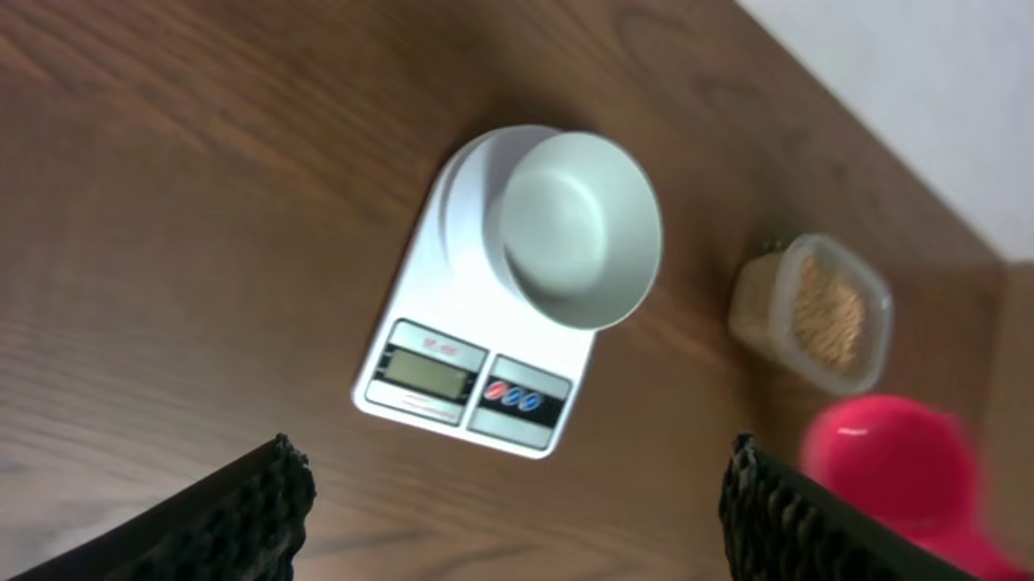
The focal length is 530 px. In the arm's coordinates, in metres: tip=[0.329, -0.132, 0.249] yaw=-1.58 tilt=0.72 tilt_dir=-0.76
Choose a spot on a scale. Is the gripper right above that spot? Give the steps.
Scale: at (472, 372)
Spot straight below the gripper: (299, 360)
Gap right in the image ≈ 0.105 m
Gap up in the image ≈ -0.009 m
Image right, in the arm's axes = (cos(yaw), sin(yaw)) = (cos(-1.58), sin(-1.58)) = (-0.009, -1.000)
Image up, in the arm's axes = (-sin(yaw), cos(yaw)) = (1.000, -0.009)
Move = gap right × image right + gap up × image up = 0.105 × (-0.009, -1.000) + (-0.009) × (1.000, -0.009) = (-0.010, -0.105) m
Target = tip + move = (0.329, -0.132) + (-0.010, -0.105) = (0.319, -0.237) m
Length of the move = √((-0.010)² + (-0.105)²) = 0.105 m
Lined up (within 0.02 m)? 0.105 ≥ 0.02, so no
